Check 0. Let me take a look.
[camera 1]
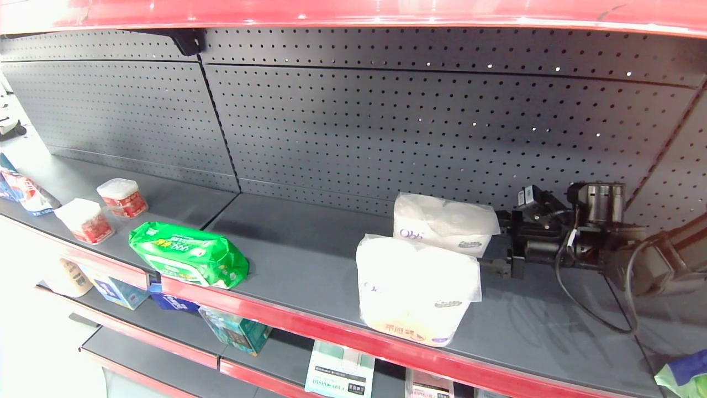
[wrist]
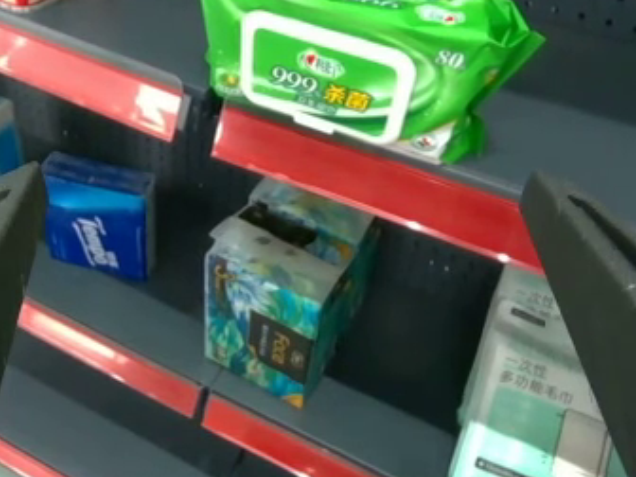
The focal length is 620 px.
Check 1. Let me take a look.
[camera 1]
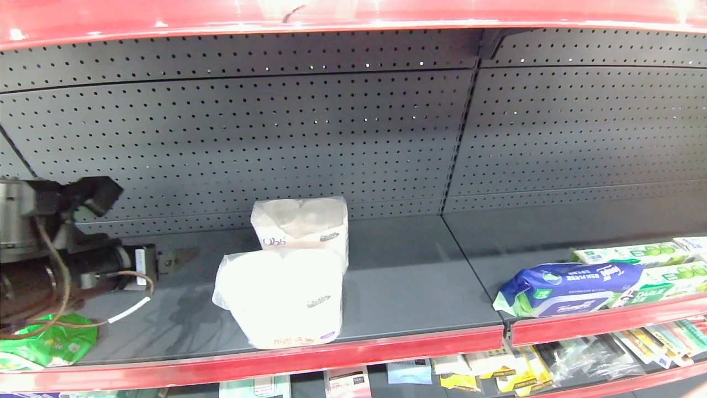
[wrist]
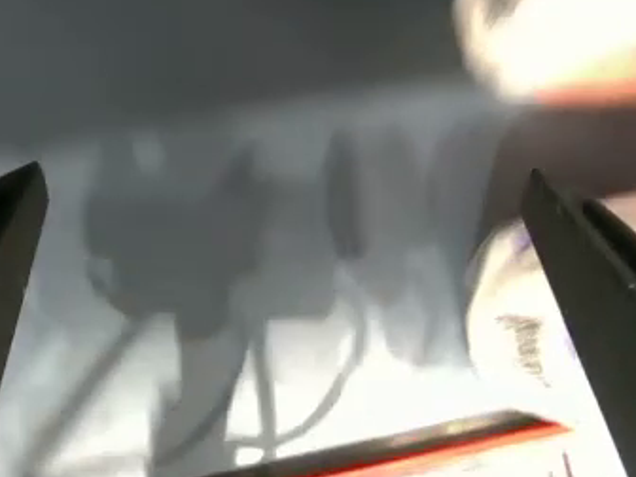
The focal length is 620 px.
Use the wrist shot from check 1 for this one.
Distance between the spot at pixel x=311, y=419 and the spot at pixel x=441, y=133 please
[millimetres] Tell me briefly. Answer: roughly 130 mm
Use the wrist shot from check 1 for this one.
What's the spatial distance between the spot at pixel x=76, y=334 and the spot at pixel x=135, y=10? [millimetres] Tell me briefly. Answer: Somewhere around 138 mm.
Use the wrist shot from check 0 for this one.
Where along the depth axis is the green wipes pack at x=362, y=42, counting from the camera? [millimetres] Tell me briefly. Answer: Depth: 369 mm.
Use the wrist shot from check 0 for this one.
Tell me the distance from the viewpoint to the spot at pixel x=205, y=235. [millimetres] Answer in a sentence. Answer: I'd estimate 916 mm.
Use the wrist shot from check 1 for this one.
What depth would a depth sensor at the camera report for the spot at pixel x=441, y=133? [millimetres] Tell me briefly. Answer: 273 mm.
